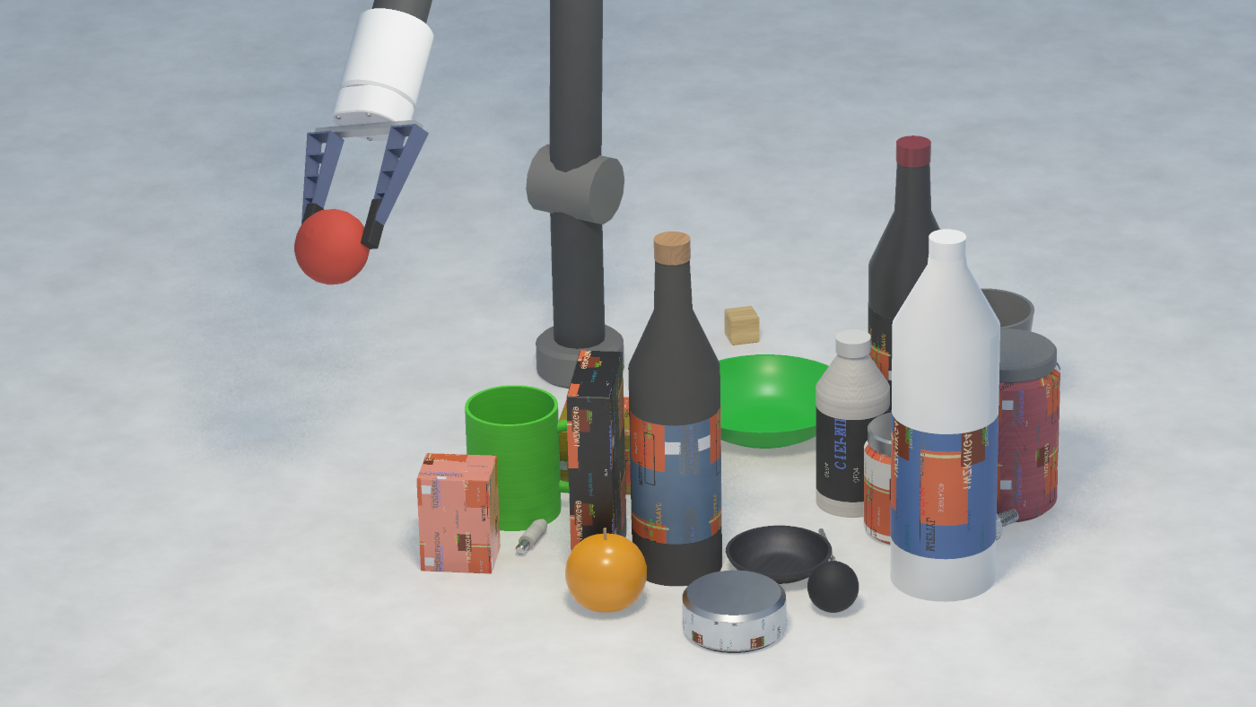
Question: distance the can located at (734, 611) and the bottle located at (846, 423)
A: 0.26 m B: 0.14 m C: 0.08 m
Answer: A

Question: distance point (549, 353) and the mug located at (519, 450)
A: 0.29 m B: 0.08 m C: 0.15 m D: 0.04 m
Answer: A

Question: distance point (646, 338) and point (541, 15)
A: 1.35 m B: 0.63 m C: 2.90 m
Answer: A

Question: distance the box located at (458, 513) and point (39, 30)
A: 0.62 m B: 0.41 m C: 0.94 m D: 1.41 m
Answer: D

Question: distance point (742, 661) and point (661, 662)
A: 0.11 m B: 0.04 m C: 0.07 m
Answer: C

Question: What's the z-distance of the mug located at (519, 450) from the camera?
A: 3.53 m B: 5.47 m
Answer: A

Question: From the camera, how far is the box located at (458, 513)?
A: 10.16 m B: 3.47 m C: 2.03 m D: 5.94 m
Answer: B

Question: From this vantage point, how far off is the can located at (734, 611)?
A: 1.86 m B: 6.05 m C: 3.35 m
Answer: C

